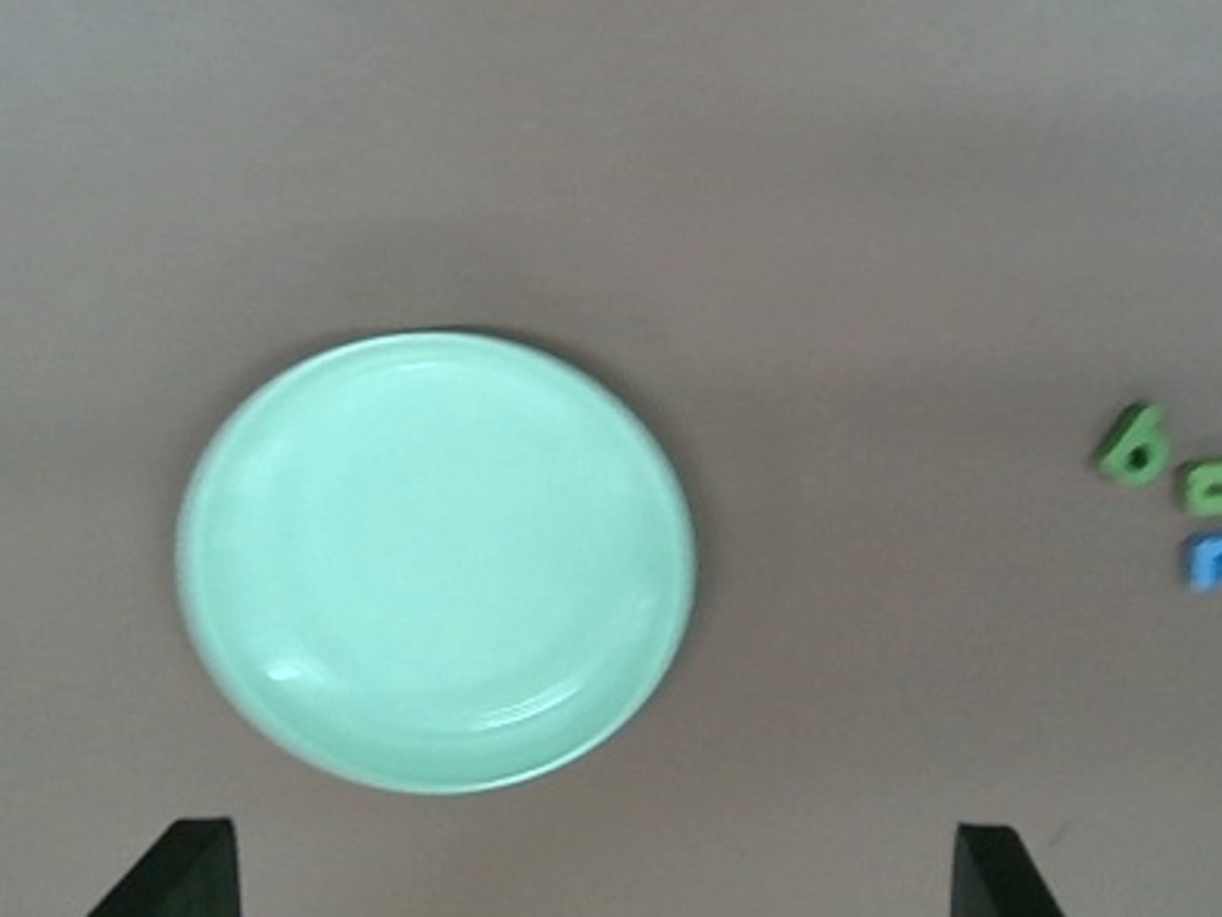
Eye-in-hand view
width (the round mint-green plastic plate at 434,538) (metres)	0.20
